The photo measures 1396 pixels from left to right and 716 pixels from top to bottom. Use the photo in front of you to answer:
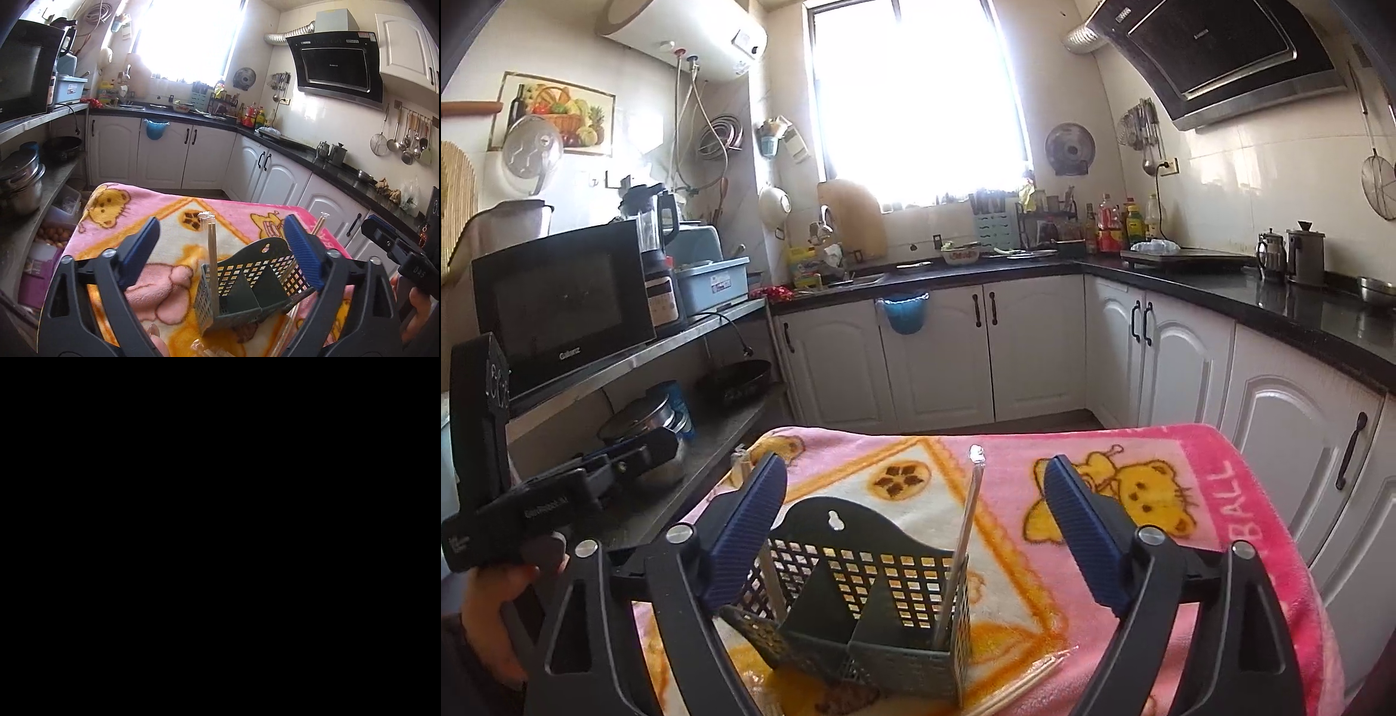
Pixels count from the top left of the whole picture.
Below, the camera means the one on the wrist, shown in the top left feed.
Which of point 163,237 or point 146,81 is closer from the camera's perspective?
point 163,237

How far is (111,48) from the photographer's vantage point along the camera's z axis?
1.059m

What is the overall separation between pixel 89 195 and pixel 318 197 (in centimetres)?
133.5

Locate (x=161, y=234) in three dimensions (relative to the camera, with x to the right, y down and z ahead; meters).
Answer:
(-0.138, 0.142, 0.370)

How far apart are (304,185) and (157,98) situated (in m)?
1.584

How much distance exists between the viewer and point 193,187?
62.06 inches

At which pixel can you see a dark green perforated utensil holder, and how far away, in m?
(247,285), 0.193 m

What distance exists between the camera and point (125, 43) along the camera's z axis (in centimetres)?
111.8

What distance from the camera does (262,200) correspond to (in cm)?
118.3

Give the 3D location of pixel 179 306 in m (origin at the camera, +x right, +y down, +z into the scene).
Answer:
(-0.068, 0.224, 0.220)

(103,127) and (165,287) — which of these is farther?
(103,127)

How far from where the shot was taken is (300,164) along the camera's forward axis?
0.902 meters

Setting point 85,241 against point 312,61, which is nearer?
point 85,241

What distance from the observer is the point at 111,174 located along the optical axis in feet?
3.850

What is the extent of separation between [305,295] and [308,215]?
19.41 inches

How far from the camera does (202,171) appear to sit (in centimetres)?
152.9

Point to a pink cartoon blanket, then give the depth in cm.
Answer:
(170, 220), 42.9 cm

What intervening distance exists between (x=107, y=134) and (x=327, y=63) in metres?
1.830

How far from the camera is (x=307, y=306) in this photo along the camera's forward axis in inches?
9.44
